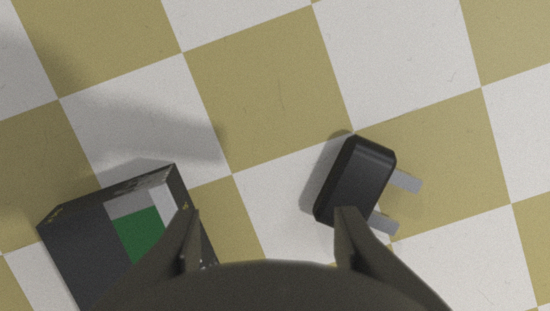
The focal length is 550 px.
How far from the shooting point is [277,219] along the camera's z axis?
9.98 inches

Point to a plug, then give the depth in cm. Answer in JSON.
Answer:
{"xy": [362, 183], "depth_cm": 23.3}

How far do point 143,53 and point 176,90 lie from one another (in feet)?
0.067

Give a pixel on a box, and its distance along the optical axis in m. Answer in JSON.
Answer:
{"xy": [115, 230], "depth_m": 0.226}

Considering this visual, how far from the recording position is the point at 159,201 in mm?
223

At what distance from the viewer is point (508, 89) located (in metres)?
0.237

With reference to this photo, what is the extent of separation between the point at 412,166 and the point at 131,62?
0.431 ft

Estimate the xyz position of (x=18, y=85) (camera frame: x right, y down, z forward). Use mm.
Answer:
(-110, -30, 234)

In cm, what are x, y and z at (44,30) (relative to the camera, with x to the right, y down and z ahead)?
(-9.6, -5.2, 22.8)

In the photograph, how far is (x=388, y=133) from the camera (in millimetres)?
242

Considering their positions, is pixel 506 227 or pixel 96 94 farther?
pixel 506 227

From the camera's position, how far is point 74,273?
23.2 centimetres

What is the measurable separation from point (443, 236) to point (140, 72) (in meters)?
0.157

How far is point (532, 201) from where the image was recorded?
0.252 metres

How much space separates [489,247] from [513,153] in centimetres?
4.7

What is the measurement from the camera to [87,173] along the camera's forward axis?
0.246 metres

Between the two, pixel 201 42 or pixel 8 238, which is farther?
pixel 8 238

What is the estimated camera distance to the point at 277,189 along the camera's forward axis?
249 millimetres
